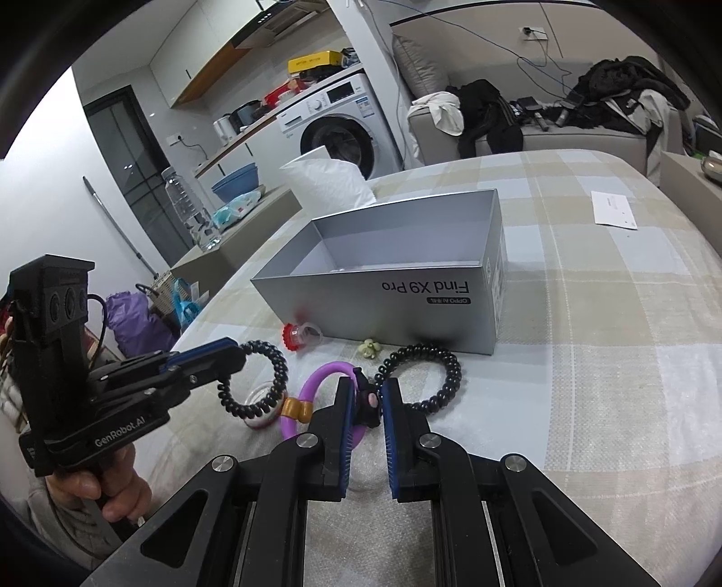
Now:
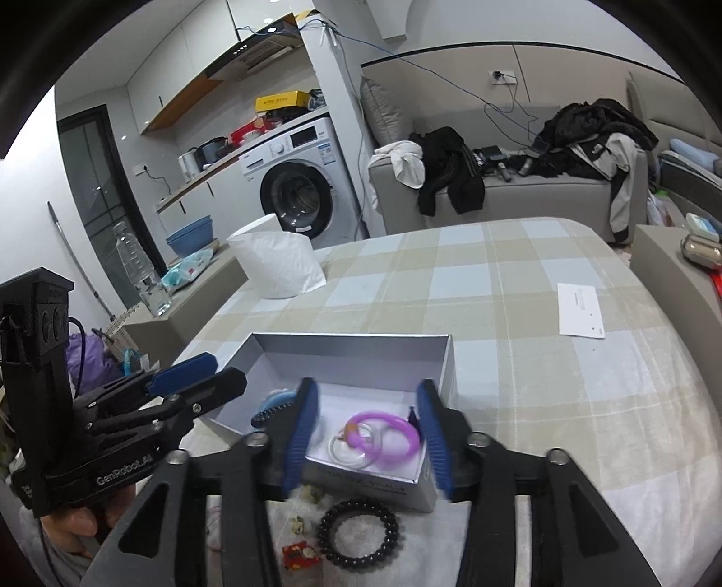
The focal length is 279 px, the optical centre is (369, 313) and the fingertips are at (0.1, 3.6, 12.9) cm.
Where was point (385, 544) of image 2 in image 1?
[447, 384]
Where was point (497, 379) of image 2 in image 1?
[542, 250]
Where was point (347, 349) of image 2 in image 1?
[401, 218]
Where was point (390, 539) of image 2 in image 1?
[452, 378]
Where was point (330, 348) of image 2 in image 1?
[385, 220]
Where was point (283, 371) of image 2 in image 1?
[338, 259]
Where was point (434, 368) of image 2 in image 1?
[481, 225]
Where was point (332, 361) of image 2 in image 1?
[387, 234]
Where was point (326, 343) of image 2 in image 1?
[381, 215]
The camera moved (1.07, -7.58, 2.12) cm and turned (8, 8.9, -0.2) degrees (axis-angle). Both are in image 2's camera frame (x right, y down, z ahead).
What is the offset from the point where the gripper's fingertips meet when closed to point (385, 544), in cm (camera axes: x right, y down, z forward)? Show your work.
Same point in image 1: (447, 384)
Lens distortion: too large to triangulate
Depth by eye ≈ 12.1 cm
Right of the camera ≈ 0.9 cm
Down from the camera ≈ 13.4 cm
Offset = (right, down, depth) − fingertips = (0.9, 13.4, 12.1) − (0.1, 3.6, 12.9) = (0.8, 9.8, -0.8) cm
Is that point where the fingertips would close? no
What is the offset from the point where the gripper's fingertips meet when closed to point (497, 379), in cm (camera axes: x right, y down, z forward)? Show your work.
Same point in image 1: (542, 250)
Lens distortion: too large to triangulate
Depth by eye ≈ 20.2 cm
Right of the camera ≈ 10.3 cm
Down from the camera ≈ 5.3 cm
Offset = (right, down, depth) − fingertips = (10.3, 5.3, 20.2) − (0.1, 3.6, 12.9) = (10.2, 1.7, 7.3) cm
Is that point where the fingertips would close? no
